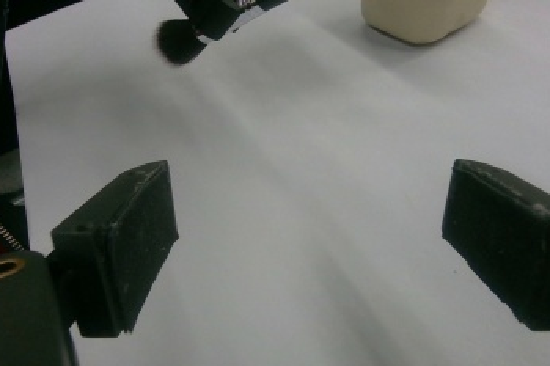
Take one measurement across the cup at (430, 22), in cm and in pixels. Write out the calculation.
True span: about 8.1 cm
Edges: (366, 22), (470, 22)
Span in pixels = 470 - 366 = 104 px
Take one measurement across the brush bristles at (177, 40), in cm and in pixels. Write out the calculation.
True span: about 2.6 cm
Edges: (164, 22), (190, 59)
Span in pixels = sqrt((190 - 164)^2 + (59 - 22)^2) = 45 px
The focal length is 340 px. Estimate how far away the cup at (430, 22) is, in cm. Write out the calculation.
Distance from the camera = focal length * true span / span in pixels = 340 * 8.1 / 104 = 26.5 cm
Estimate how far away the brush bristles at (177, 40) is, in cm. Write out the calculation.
Distance from the camera = focal length * true span / span in pixels = 340 * 2.6 / 45 = 19.6 cm
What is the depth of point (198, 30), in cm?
17.8
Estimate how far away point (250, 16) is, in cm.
17.3
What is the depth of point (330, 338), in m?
0.15
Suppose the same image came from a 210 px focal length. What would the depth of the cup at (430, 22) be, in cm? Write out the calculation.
Distance from the camera = focal length * true span / span in pixels = 210 * 8.1 / 104 = 16.4 cm
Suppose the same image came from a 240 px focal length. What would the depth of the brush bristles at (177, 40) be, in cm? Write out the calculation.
Distance from the camera = focal length * true span / span in pixels = 240 * 2.6 / 45 = 13.9 cm
